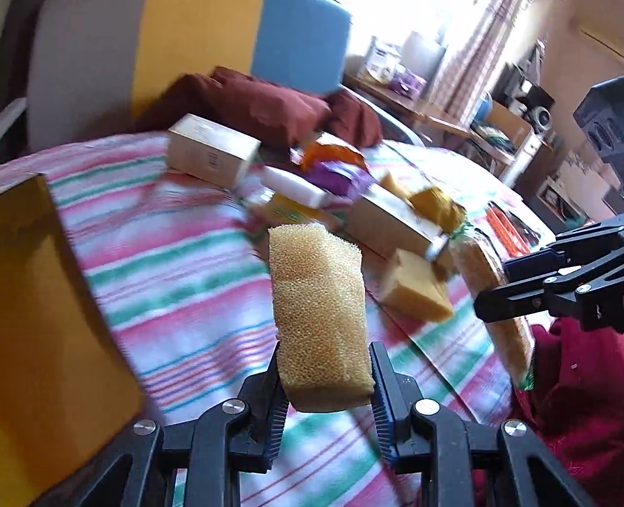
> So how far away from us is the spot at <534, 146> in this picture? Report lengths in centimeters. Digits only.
180.6
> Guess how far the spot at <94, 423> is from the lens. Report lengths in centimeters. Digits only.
13.1
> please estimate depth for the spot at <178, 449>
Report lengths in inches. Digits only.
2.5
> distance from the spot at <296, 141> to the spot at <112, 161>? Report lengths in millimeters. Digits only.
257
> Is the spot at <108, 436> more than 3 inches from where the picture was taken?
yes
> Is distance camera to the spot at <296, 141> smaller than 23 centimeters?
no
